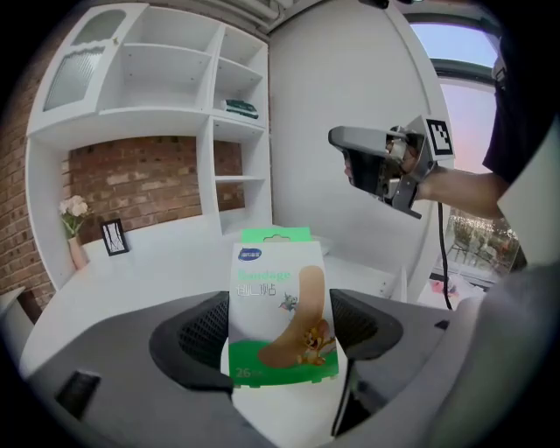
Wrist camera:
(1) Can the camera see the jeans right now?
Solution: No
(2) Point to a bandage box.
Solution: 277,307
